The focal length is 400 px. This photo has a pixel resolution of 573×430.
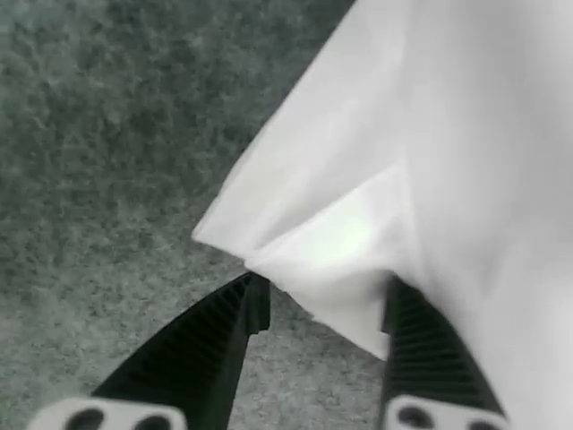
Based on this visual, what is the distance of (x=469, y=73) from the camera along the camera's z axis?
9.3cm

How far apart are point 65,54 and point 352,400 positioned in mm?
139

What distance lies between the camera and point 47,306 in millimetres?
133

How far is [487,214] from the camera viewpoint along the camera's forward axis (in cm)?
10.9

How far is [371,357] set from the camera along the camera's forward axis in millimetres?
137

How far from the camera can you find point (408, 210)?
4.33 inches

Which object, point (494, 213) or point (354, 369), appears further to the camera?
point (354, 369)

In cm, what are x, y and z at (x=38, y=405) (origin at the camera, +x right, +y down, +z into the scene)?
(-10.1, 7.5, 15.9)

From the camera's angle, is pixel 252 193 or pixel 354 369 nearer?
pixel 252 193

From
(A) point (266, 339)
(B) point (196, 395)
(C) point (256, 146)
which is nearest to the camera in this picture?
(B) point (196, 395)

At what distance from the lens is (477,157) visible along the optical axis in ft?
0.335

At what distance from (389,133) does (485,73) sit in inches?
0.98

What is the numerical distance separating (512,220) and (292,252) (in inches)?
2.39

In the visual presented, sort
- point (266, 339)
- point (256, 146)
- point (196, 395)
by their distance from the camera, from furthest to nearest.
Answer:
point (266, 339), point (256, 146), point (196, 395)

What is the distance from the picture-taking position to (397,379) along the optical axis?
0.085 m

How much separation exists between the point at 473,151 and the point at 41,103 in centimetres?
10.9

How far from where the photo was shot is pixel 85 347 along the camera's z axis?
0.465 ft

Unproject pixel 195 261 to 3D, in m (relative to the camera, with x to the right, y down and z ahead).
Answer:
(-0.030, 0.014, 0.122)

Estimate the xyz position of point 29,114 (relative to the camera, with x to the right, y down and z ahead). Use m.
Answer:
(-0.067, -0.026, 0.103)

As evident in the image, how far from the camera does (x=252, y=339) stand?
0.135 m

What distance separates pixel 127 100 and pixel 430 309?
94 millimetres

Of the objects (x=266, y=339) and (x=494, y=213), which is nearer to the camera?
(x=494, y=213)

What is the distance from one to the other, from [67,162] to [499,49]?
0.362 feet
